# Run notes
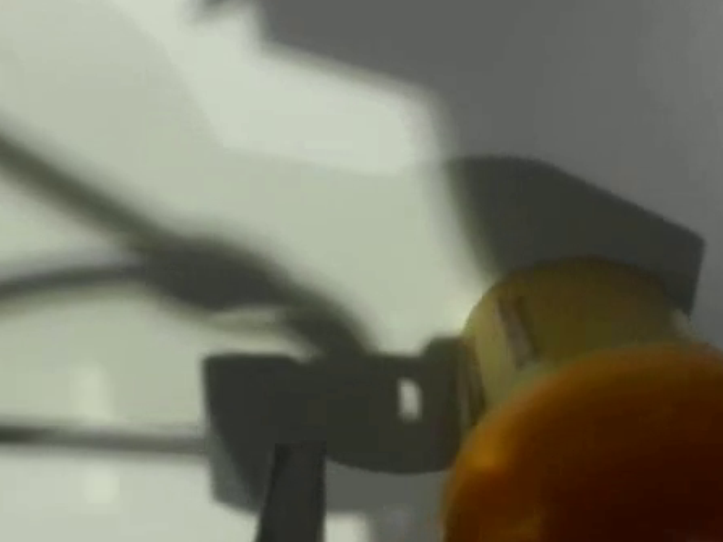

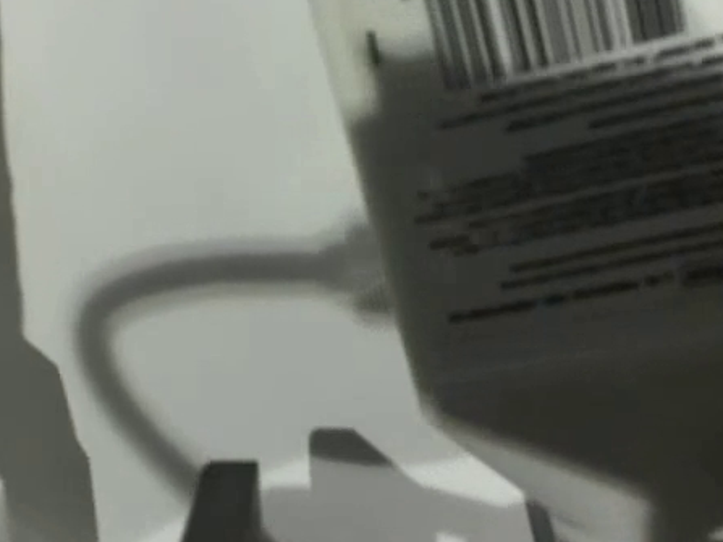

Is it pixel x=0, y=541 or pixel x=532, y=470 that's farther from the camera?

Pixel x=0, y=541

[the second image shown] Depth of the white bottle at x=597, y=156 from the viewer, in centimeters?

About 13.5 cm

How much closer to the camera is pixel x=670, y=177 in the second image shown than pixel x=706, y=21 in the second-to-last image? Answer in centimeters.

4.0 cm

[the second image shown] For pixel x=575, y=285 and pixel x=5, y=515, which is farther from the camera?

Pixel x=5, y=515

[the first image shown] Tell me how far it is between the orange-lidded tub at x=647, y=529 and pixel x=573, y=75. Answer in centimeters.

About 6.9 cm

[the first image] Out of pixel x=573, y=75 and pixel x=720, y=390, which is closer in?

Pixel x=720, y=390

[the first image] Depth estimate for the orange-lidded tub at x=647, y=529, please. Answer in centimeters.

About 14.5 cm

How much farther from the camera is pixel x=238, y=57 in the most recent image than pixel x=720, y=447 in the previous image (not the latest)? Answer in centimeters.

3.5 cm

